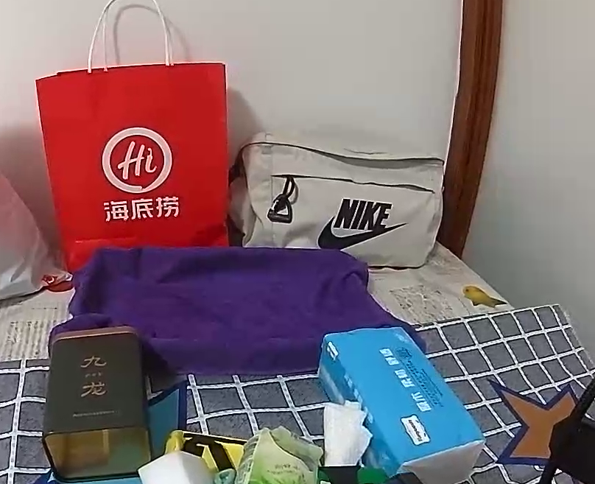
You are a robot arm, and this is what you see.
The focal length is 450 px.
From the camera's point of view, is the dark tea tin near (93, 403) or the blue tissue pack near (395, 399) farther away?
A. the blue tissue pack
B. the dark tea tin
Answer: A.
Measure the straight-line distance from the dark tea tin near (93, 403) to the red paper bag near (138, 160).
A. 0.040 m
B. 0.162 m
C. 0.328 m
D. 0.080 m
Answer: C.
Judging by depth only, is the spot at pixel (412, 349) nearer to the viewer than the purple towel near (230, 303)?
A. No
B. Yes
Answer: B.
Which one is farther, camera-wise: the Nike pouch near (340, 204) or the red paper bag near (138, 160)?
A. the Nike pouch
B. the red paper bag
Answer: A.
